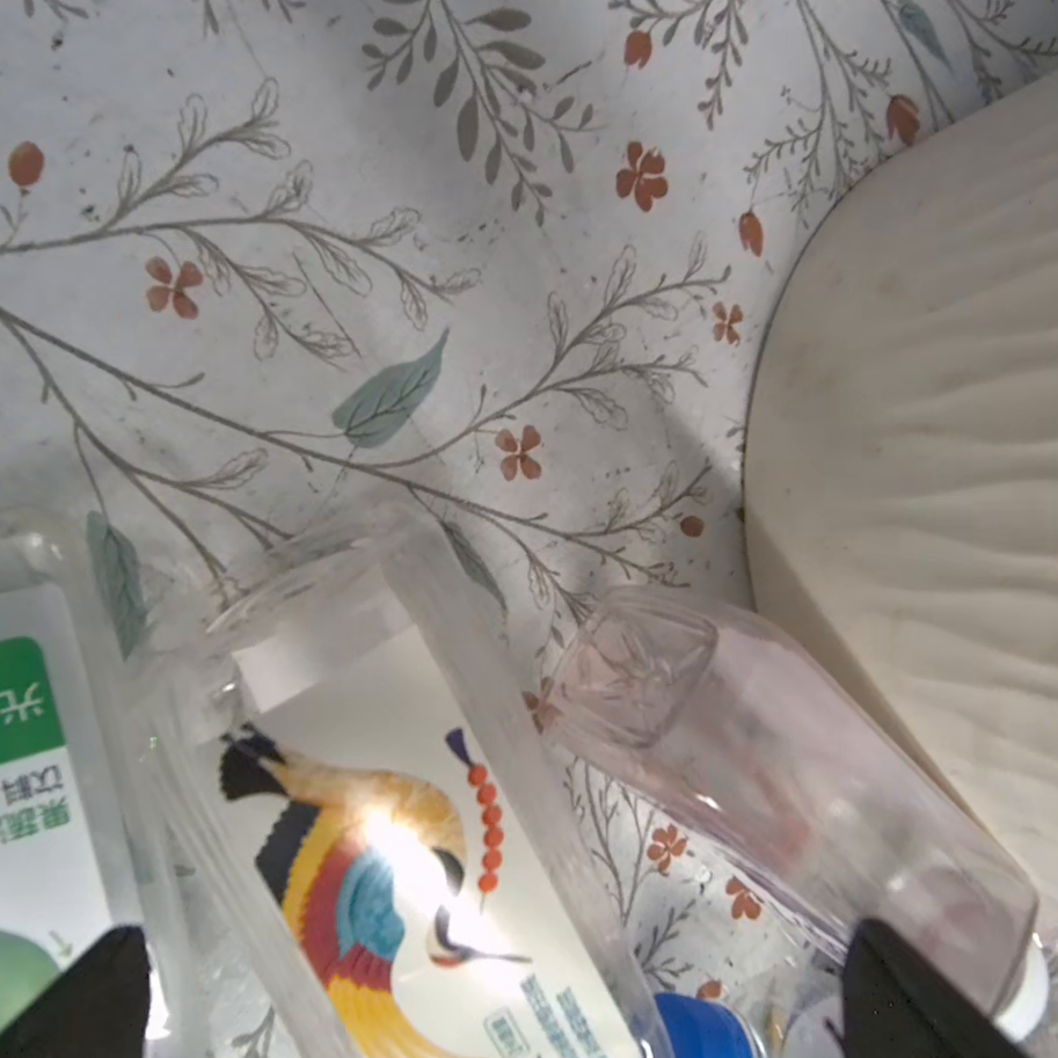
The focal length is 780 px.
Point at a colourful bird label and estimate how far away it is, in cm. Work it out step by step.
Location: (379, 834)
Opposite edges: (338, 1013), (557, 895)
Apparent size = √((557 − 338)² + (1013 − 895)²) = 249 px
Real size ≈ 4.0 cm
Distance from the camera = focal length × real size / apparent size = 780 × 4.0 / 249 = 12.5 cm
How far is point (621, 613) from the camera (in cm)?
19.3
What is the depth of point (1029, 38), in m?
0.28
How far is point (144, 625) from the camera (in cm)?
16.5
